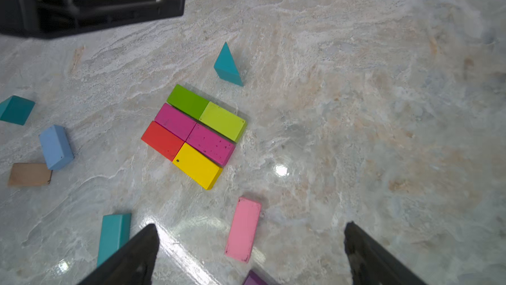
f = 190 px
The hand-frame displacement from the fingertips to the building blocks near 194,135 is 85 mm to the left, 40 mm down and 165 mm forward.
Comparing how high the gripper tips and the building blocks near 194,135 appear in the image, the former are lower.
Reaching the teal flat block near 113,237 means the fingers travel 177 mm to the left, 136 mm down and 90 mm forward.
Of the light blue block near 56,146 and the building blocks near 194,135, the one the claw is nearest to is the building blocks.
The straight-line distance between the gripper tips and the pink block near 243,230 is 142 mm.
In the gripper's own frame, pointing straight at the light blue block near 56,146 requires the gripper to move down.
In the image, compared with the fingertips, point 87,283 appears lower.
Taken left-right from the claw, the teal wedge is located 40 mm to the left.
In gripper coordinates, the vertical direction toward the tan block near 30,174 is down.
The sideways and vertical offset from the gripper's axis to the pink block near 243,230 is 14 mm to the left and 114 mm down.
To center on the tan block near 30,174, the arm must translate left.
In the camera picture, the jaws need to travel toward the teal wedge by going up.
